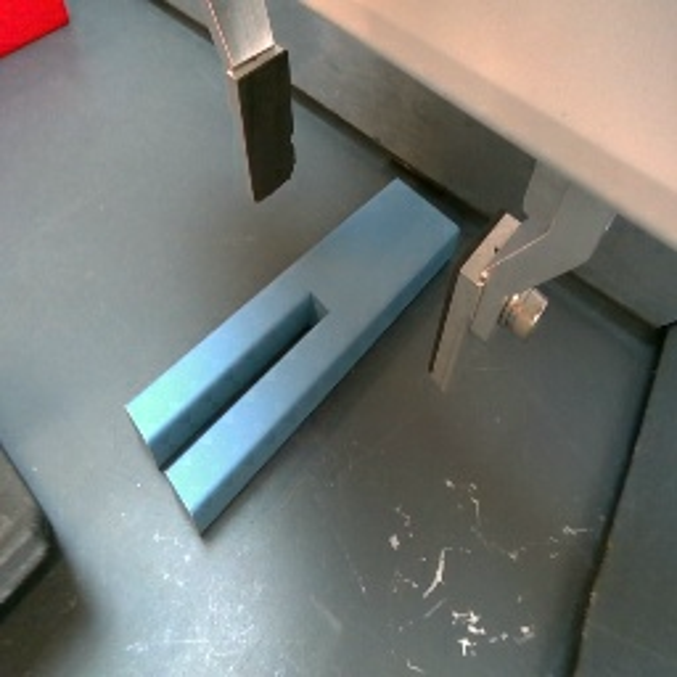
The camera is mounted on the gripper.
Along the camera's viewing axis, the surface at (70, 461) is 6 in out.
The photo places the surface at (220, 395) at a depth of 6 in.
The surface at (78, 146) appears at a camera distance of 9 in.
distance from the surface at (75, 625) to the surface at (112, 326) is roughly 3 in
